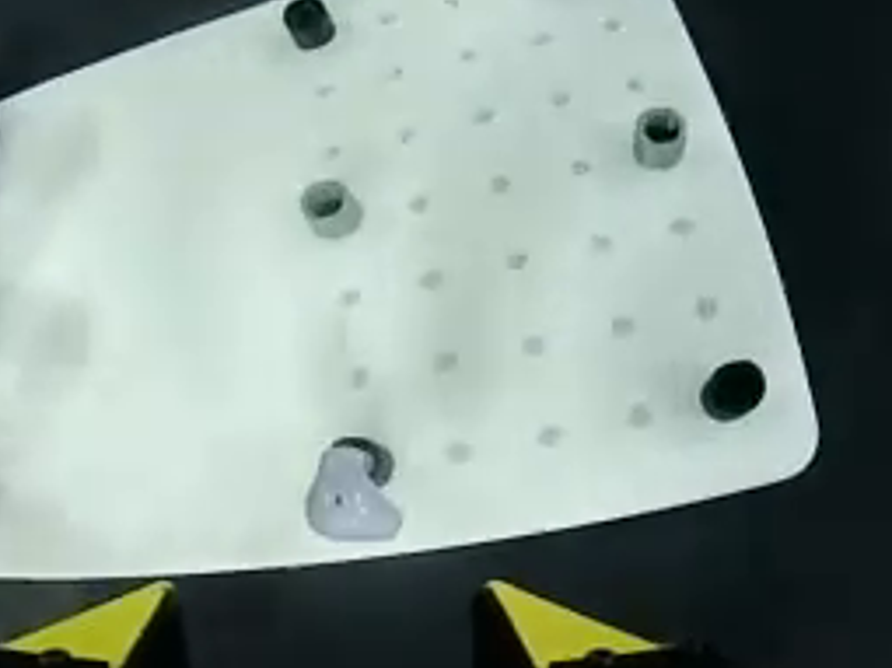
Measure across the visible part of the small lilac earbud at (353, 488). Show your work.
Physical size ≈ 1.9 cm
Opposite edges: (353, 442), (353, 543)
Size in the image = 543 - 442 = 101 px
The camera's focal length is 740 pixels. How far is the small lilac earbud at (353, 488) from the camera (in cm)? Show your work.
Distance from the camera = focal length · physical size / size in the image = 740 · 1.9 / 101 = 13.9 cm
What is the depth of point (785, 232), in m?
0.15
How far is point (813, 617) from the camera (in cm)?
12.9
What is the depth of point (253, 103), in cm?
19.8
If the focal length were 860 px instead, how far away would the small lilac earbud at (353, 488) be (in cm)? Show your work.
Distance from the camera = focal length · physical size / size in the image = 860 · 1.9 / 101 = 16.2 cm
